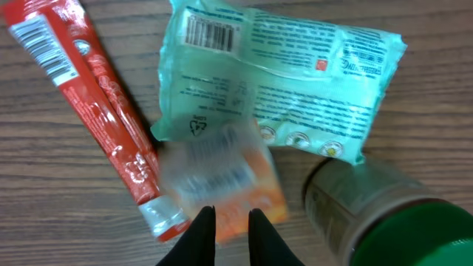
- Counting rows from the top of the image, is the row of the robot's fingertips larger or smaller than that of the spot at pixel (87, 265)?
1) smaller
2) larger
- 1
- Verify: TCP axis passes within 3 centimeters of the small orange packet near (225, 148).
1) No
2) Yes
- 2
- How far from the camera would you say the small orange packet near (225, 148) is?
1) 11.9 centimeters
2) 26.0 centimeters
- 1
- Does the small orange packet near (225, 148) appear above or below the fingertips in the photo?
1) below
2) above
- 2
